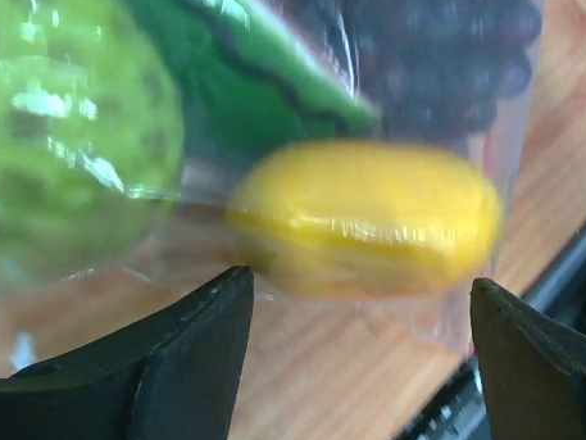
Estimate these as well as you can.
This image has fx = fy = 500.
How far away from the fingertips is the yellow fruit seen at (348,220)?
2.8 centimetres
